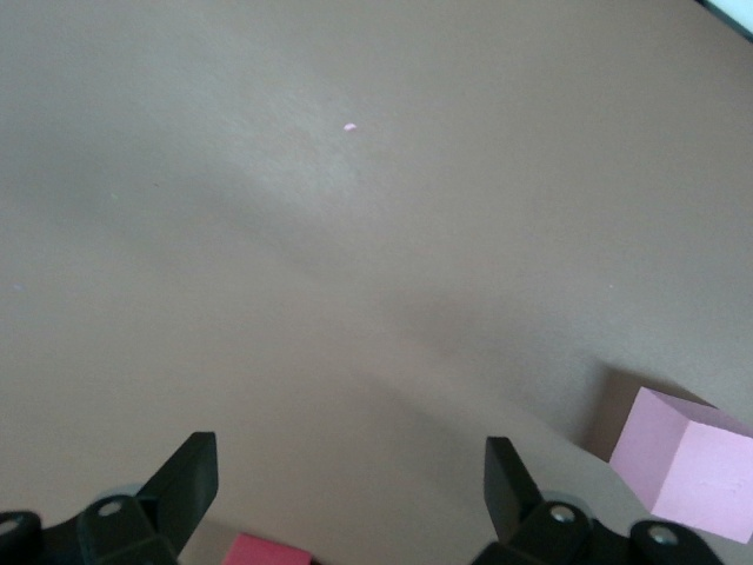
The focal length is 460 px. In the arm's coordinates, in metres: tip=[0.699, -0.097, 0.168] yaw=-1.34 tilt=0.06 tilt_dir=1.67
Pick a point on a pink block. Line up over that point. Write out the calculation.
Pink block: pixel (688, 459)
Going straight down, the gripper lands at: (379, 353)
Error right in the image: about 0.185 m
Error up in the image: about -0.052 m
Image right, in the arm's axes = (cos(yaw), sin(yaw)) = (cos(-1.34), sin(-1.34)) = (0.229, -0.973)
Image up, in the arm's axes = (-sin(yaw), cos(yaw)) = (0.973, 0.229)
Move = error right * image right + error up * image up = 0.185 * (0.229, -0.973) + (-0.052) * (0.973, 0.229) = (-0.008, -0.192) m
New position = tip + move = (0.699, -0.097) + (-0.008, -0.192) = (0.691, -0.289) m
Distance to move = sqrt((-0.008)^2 + (-0.192)^2) = 0.192 m
Lined up before the move (within 0.02 m)? 0.192 >= 0.02, so no
